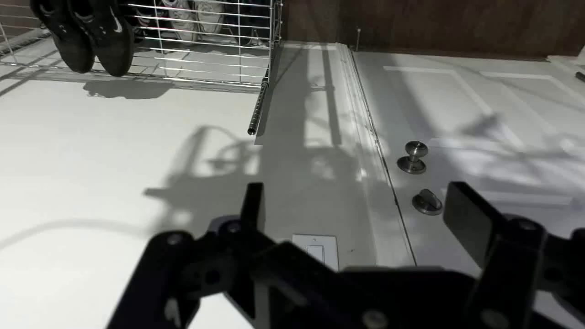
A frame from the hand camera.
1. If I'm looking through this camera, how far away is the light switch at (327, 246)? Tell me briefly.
The range from the camera to the light switch at (327, 246) is 58.2 cm.
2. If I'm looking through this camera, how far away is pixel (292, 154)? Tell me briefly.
The range from the camera to pixel (292, 154) is 75.4 cm.
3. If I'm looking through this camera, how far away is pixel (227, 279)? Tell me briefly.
The range from the camera to pixel (227, 279) is 11.8 cm.
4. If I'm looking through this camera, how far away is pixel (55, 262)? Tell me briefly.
The range from the camera to pixel (55, 262) is 50.0 cm.
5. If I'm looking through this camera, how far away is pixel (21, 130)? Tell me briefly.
The range from the camera to pixel (21, 130) is 73.8 cm.
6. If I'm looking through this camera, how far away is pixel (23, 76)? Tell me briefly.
The range from the camera to pixel (23, 76) is 93.2 cm.
